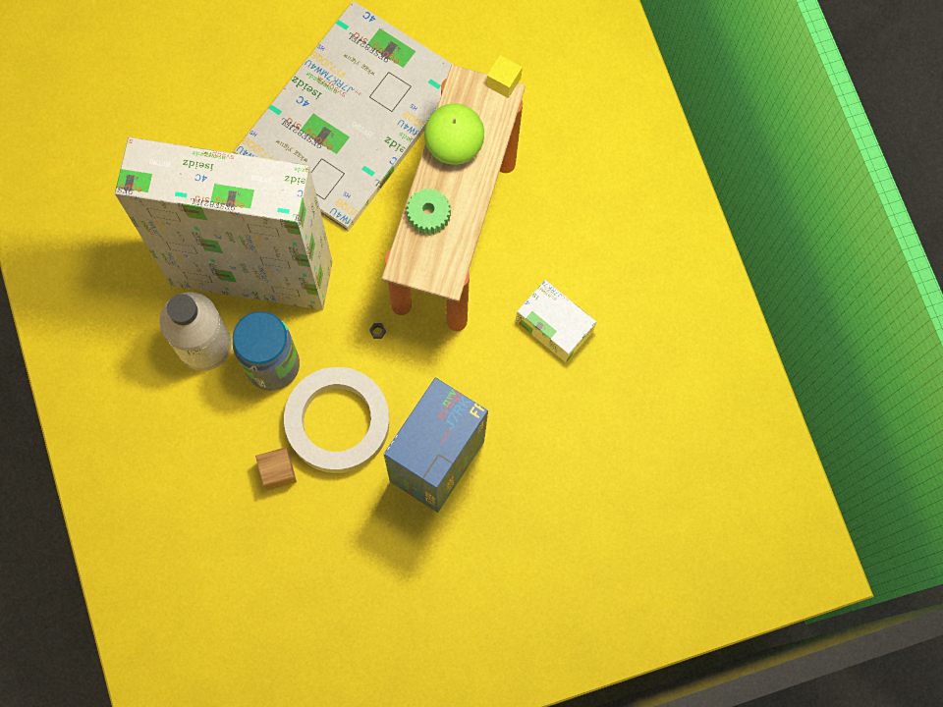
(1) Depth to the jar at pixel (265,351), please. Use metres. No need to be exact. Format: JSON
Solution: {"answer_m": 1.5}
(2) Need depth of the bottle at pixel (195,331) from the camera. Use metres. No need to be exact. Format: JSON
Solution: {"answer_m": 1.5}
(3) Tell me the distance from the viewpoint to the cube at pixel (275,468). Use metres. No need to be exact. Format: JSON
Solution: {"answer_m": 1.5}
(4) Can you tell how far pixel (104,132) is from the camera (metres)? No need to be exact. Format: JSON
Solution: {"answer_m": 1.7}
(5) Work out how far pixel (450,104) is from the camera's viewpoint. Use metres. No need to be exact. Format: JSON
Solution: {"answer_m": 1.4}
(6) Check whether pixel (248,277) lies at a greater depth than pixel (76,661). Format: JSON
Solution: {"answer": false}
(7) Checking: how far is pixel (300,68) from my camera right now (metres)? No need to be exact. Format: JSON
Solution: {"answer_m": 1.7}
